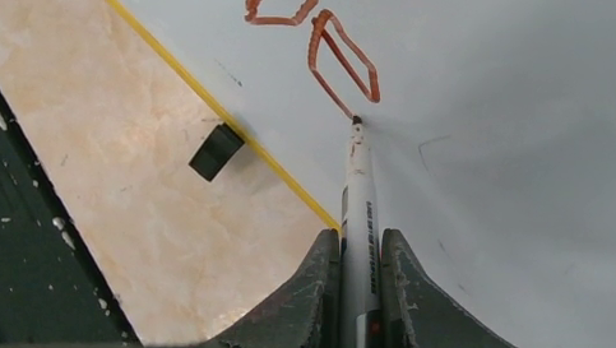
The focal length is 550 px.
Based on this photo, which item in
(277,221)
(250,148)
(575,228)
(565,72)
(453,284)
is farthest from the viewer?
(277,221)

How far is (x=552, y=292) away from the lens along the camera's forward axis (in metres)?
0.185

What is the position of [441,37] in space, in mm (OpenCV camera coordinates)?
(37, -38, 148)

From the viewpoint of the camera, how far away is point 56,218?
0.291 metres

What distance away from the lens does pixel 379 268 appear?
11.3 centimetres

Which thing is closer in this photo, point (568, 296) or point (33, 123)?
point (568, 296)

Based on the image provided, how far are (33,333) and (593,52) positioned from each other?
0.962 ft

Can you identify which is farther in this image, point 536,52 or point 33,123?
point 33,123

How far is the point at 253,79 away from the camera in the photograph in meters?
0.217

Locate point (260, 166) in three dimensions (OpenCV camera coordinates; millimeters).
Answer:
(-22, -4, 274)

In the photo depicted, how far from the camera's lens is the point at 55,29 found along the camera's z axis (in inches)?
10.95

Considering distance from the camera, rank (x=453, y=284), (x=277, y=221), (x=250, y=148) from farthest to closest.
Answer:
(x=277, y=221) → (x=250, y=148) → (x=453, y=284)

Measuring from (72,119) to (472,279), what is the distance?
0.204 meters

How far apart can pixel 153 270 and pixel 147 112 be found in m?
0.079

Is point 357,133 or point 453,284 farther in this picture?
point 453,284

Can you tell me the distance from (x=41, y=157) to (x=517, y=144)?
9.16 inches

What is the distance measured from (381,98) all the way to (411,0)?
0.125 feet

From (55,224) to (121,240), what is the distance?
0.033 m

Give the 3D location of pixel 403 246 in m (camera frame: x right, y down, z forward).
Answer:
(0.022, 0.016, 0.124)

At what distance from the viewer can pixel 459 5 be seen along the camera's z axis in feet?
0.454

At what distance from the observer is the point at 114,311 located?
296 millimetres

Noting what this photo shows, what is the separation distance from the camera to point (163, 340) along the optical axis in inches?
11.63

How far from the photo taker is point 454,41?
146mm
